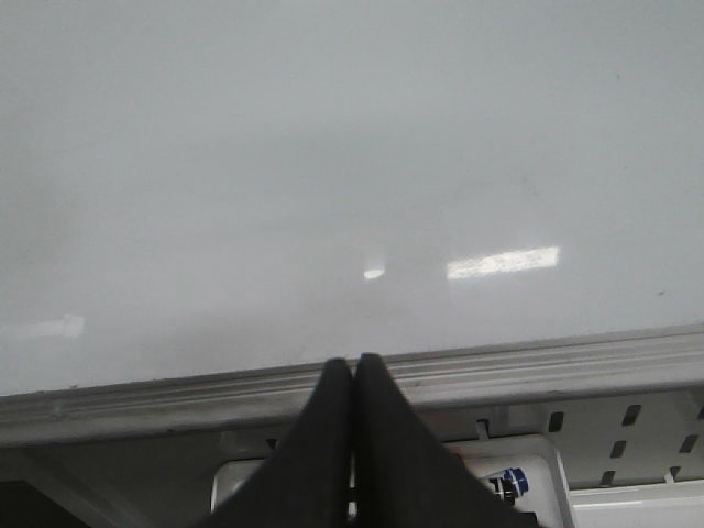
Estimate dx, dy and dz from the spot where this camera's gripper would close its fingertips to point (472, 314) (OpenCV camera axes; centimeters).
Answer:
(3.9, -1.1, 6.8)

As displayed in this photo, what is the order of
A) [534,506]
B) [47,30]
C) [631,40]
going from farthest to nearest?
[534,506] > [47,30] > [631,40]

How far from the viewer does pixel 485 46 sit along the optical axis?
0.185 meters

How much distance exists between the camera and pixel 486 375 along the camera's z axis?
0.182 m

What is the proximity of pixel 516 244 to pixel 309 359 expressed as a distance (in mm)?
82

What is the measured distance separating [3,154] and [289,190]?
110 millimetres

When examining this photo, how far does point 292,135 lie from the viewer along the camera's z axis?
0.635 ft

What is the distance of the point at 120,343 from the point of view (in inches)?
7.91

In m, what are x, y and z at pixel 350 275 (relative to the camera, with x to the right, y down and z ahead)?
(-0.002, 0.008, 0.191)

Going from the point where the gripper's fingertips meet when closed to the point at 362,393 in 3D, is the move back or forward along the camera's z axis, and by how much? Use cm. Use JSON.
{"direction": "back", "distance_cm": 2.2}

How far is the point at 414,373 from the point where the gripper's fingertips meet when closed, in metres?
0.071

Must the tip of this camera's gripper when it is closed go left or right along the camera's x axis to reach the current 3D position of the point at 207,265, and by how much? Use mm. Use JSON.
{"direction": "left", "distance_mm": 55}

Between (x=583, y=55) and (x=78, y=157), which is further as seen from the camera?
(x=78, y=157)

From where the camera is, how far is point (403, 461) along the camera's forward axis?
0.075 m

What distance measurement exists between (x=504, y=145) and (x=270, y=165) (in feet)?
0.270

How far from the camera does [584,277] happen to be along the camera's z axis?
0.180 meters

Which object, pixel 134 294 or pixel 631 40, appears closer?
pixel 631 40

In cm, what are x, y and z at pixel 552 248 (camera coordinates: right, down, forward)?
(6.6, -0.1, 18.2)

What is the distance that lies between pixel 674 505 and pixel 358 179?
0.324 meters

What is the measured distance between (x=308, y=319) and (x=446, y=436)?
0.541 feet

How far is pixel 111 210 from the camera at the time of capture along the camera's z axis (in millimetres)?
201

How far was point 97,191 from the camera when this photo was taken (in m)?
0.202

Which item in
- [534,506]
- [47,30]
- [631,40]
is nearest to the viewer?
[631,40]

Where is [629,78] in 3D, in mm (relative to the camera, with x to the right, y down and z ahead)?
(90, -57, 178)

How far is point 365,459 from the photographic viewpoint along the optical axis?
0.280 ft

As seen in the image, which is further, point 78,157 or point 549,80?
point 78,157

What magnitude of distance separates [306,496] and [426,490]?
0.015 metres
